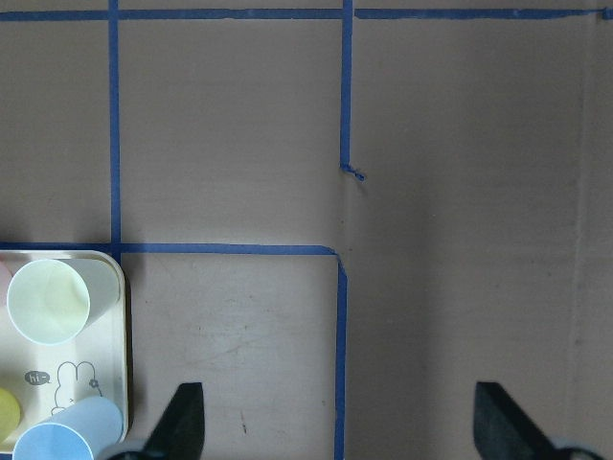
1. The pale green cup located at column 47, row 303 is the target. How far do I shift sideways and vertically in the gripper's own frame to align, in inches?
left 10.8 in, then down 1.8 in
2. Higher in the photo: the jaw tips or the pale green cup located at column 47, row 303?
the pale green cup located at column 47, row 303
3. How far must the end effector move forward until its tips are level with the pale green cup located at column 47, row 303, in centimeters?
27.6 cm
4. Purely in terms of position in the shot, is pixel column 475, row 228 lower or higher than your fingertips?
higher
